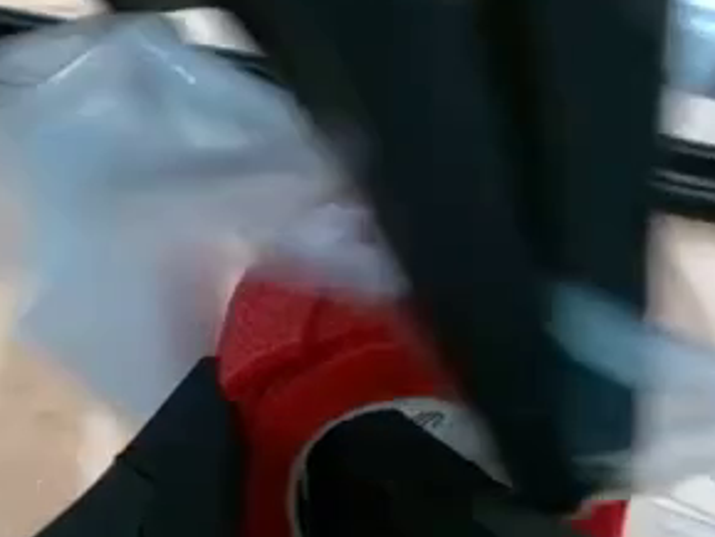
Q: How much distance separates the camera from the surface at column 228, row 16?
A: 6.9 cm.
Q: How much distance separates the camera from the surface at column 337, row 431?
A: 8.8 cm.
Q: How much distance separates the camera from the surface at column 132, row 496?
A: 6.5 cm.
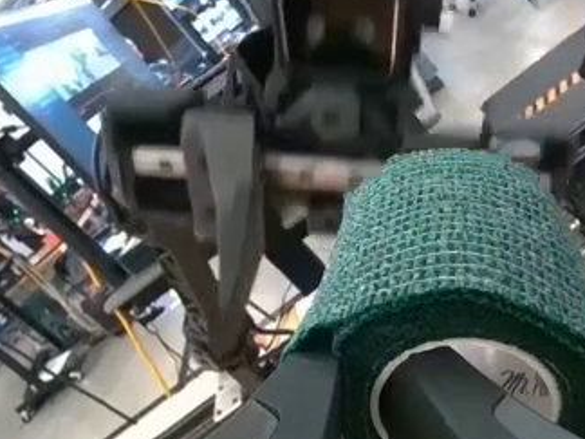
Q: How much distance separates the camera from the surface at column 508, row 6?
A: 396.2 cm.
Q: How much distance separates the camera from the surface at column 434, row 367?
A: 8.1 cm.
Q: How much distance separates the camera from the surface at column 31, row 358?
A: 409.8 cm.
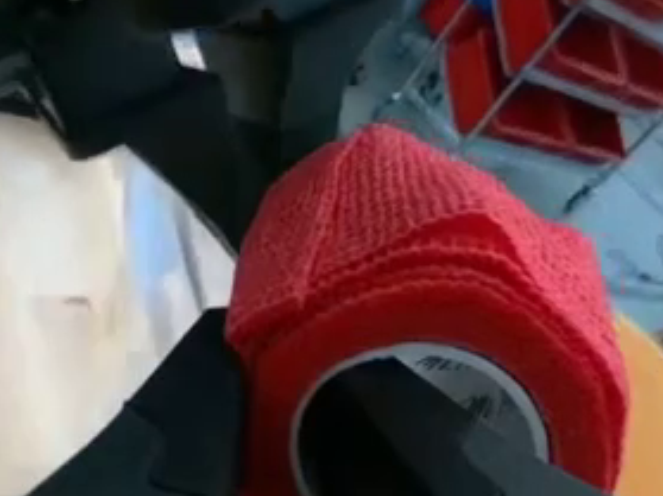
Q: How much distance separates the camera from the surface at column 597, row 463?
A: 9.6 cm.
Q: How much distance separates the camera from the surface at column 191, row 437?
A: 6.8 cm.
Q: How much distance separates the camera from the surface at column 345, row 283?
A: 8.9 cm.
